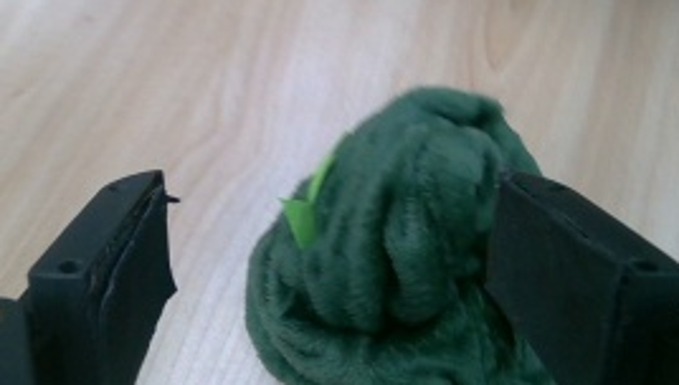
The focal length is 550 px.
Input: what is distance of the spot at pixel x=601, y=340 to the camera
Report lengths in cm.
Output: 7.7 centimeters
Input: How far into the scene is the spot at pixel x=619, y=44, counting from the camera? Report lengths in cm.
Output: 28.9 centimeters
Input: Camera distance of the spot at pixel x=637, y=92? Report lengths in cm.
Output: 28.0 centimeters
Input: Looking at this photo, what's the depth of the cloth at x=409, y=292? Report lengths in cm.
Output: 15.8 centimeters
Input: Looking at this photo, what's the depth of the spot at pixel x=520, y=211? Report lengths in cm.
Output: 9.5 centimeters
Input: If I'm looking through this camera, how far away is the spot at pixel x=391, y=229? Report lengths in cm.
Output: 15.6 centimeters
Input: Range to the spot at pixel x=209, y=203? Report lengths in cm.
Output: 25.4 centimeters
Input: depth from camera for the spot at pixel x=41, y=54
Report lengths in cm.
Output: 27.8 centimeters
